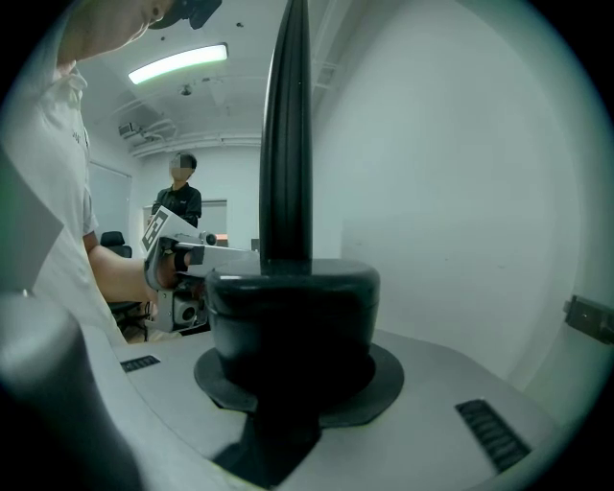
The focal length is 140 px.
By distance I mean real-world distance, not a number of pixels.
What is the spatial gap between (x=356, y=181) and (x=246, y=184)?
214.8cm

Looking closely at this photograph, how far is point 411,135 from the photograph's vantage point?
0.587m

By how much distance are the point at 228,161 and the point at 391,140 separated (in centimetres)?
276.3

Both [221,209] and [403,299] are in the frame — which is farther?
[221,209]

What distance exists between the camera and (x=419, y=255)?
24.06 inches

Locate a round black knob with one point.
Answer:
[293,317]

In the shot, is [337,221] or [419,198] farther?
[337,221]

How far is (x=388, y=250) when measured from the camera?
2.713ft

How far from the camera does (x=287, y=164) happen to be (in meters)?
0.067

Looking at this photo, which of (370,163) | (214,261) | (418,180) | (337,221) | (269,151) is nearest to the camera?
(269,151)

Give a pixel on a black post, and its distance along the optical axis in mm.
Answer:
[286,145], 66 mm

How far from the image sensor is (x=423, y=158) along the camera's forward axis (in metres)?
0.545

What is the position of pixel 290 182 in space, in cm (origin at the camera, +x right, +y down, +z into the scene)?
(-0.7, -3.1, 6.8)

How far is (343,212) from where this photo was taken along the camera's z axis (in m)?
1.340

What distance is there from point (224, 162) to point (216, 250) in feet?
10.167

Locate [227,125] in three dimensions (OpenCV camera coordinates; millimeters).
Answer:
(-1417, -2235, 2027)

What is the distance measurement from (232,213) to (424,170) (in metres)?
2.757

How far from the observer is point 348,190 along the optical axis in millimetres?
1252

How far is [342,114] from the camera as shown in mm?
1251
